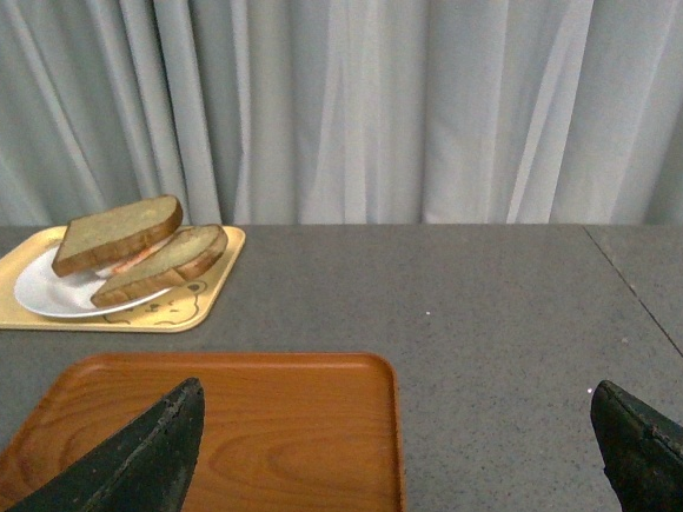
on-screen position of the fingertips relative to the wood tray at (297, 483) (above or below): Above.
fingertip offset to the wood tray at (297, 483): Left 5.4 cm, down 22.5 cm, forward 14.8 cm.
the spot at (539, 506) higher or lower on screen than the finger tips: Lower.
